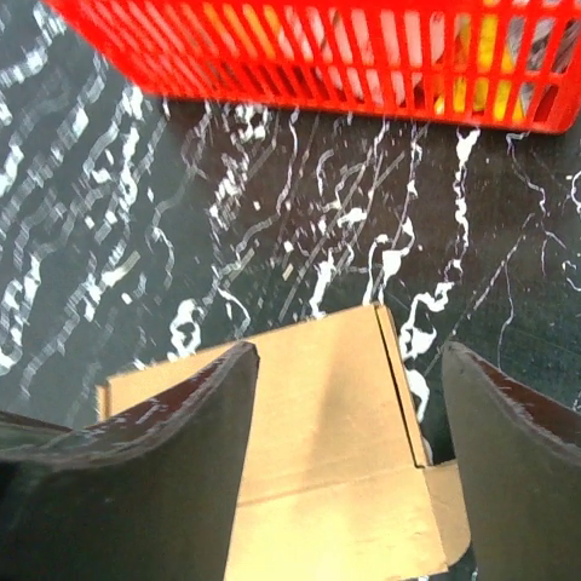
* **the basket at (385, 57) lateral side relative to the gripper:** right
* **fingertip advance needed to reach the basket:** 23.4 cm
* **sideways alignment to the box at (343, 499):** 0.5 cm to the left
